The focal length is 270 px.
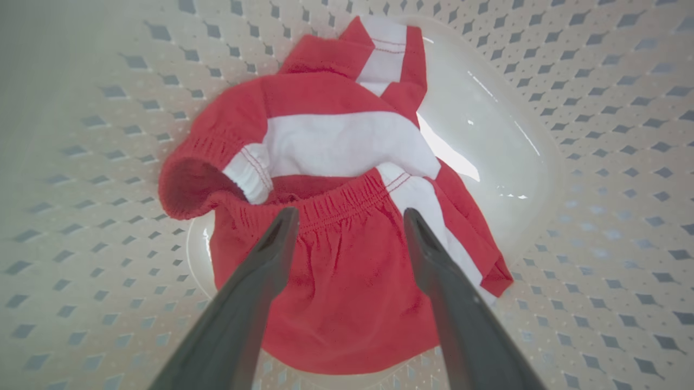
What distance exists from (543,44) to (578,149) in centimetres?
6.2

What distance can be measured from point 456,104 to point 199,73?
164mm

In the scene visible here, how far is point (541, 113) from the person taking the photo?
153 mm

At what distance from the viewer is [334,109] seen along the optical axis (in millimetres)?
152

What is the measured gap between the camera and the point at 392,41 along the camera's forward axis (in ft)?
0.52

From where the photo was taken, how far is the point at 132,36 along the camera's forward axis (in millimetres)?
89

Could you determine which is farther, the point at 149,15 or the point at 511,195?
the point at 511,195

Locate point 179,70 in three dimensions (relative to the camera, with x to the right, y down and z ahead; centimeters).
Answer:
(-7.7, -6.2, 11.5)

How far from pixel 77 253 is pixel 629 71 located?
271 millimetres

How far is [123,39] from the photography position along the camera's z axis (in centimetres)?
8.7

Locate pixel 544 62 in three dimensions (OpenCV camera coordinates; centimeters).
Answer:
(10.1, -7.5, 13.1)

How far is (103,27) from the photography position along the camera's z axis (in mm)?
80

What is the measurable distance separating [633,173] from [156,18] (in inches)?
8.64

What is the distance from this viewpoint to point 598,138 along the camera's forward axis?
0.434 feet

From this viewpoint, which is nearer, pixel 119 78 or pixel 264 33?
pixel 119 78

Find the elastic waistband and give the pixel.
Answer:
(335, 203)

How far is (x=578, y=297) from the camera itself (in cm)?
12.9

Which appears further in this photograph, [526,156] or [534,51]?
[526,156]
